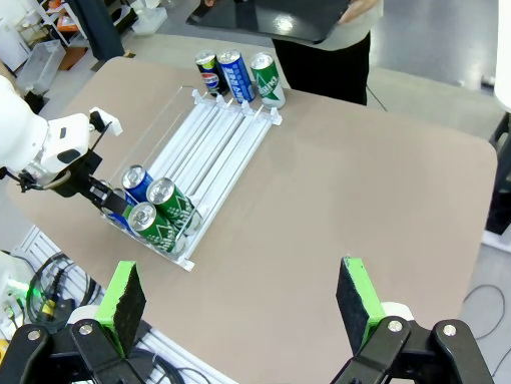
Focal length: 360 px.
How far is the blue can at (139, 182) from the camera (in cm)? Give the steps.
Physical size ≈ 4.8 cm
Edges: (129, 193), (148, 174)
Apparent size = √((148 − 129)² + (193 − 174)²) = 27 px
Distance = focal length × physical size ÷ apparent size = 360 × 4.8 ÷ 27 = 64.0 cm
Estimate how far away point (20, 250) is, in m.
0.968
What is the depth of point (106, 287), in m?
0.666
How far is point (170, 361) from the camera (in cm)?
68.2
